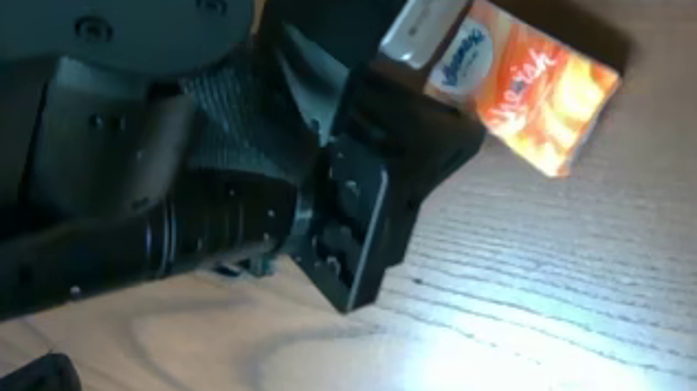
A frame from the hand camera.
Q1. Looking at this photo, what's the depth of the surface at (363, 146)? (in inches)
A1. I'd say 9.1 in.

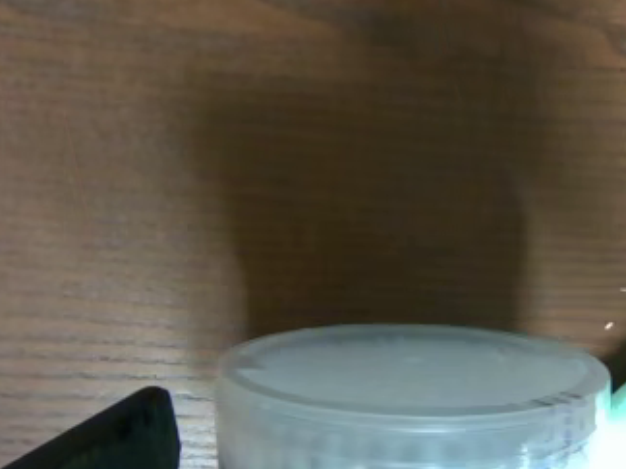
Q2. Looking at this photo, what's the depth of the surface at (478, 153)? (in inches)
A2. I'd say 6.8 in.

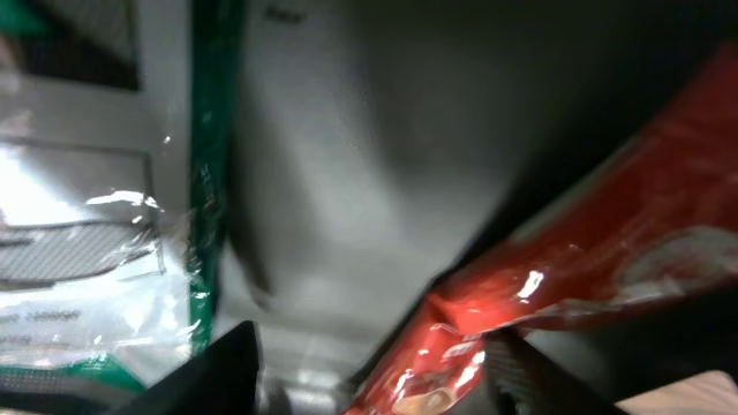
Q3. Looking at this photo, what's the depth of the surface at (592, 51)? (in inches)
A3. I'd say 2.6 in.

